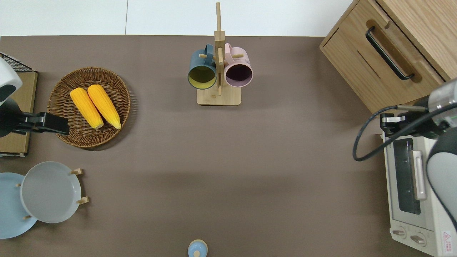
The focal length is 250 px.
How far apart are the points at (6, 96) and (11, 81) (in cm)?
2.5
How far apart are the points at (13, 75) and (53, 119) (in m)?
0.114
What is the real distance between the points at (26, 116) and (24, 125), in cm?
1.8
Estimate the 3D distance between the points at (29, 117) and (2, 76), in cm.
10.6
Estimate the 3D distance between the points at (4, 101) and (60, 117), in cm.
8.7
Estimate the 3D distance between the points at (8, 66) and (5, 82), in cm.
2.9
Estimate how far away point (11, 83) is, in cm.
35.1
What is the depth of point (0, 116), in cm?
38.0
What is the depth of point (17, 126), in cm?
43.6
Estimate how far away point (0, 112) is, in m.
0.378
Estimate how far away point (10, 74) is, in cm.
35.3
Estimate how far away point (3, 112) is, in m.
0.383
